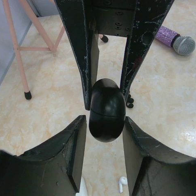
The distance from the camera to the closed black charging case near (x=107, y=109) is 11.2 cm.
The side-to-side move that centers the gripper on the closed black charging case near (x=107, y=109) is 0.3 cm right.
